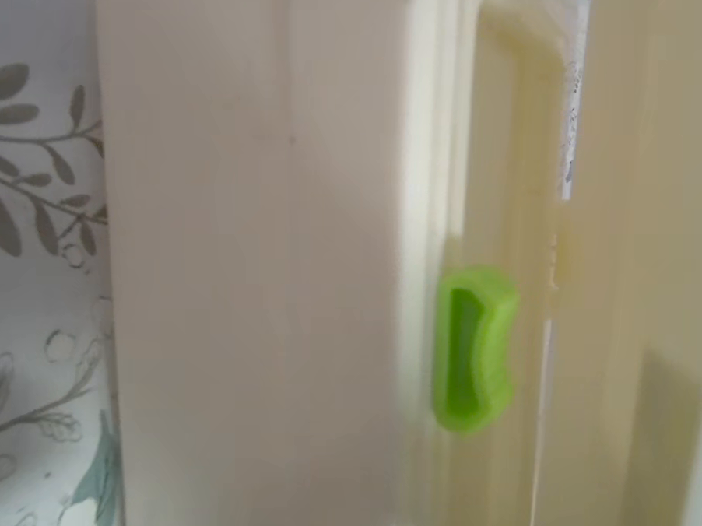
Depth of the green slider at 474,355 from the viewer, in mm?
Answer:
81 mm
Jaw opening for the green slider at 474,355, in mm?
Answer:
12 mm
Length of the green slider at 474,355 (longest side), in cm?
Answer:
2.5 cm
